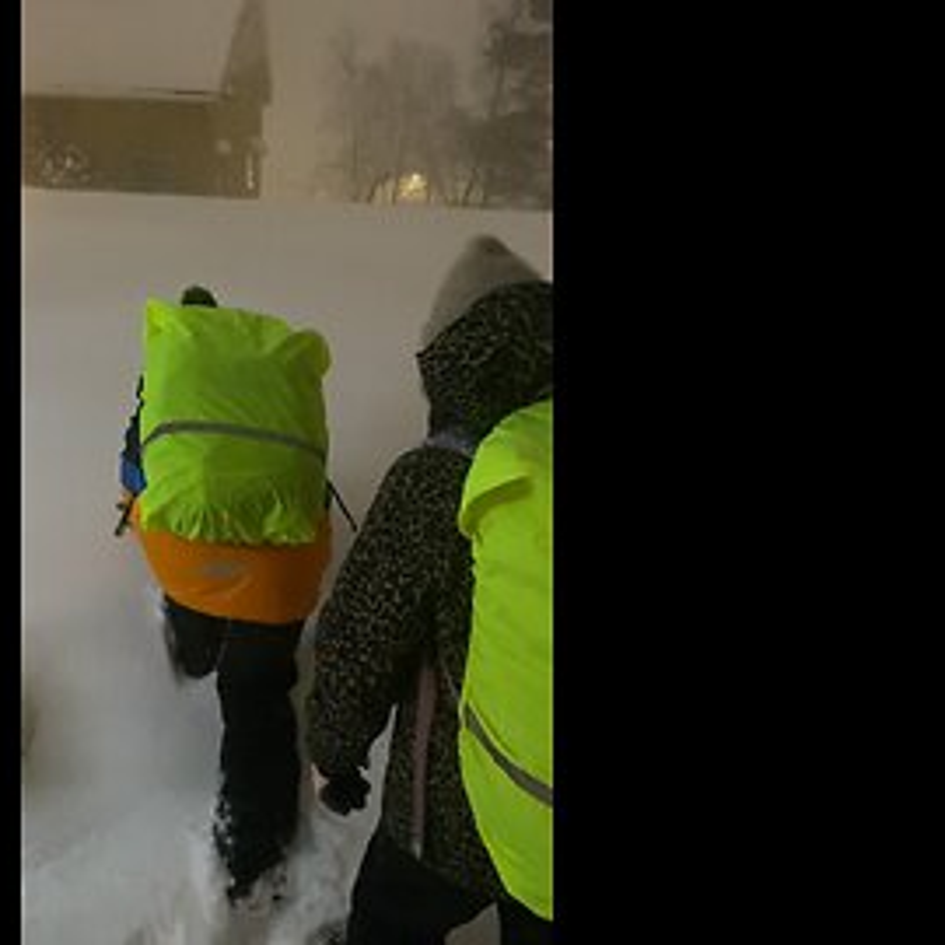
Length of the neon green backpack cover seen at (512, 652) in meters? Just the number.
Answer:
0.50
How far back from the lens is the backpack strap seen at (421, 754) in meters? Just the number.
Answer:
1.72
Camera distance of the leopard print coat in meters? Just the number.
Answer:
1.60
